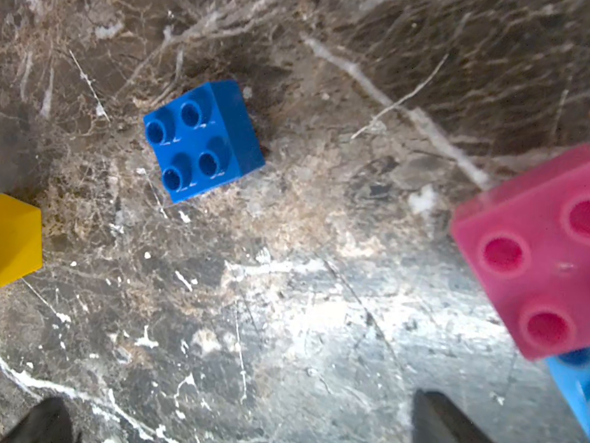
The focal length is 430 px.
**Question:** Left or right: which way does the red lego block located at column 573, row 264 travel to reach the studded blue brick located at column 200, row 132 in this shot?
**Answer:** left

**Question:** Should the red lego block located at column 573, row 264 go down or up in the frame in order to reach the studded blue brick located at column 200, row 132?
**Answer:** up

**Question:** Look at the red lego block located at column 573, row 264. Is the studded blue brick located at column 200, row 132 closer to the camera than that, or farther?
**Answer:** farther

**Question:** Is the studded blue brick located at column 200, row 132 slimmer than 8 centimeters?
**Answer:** yes

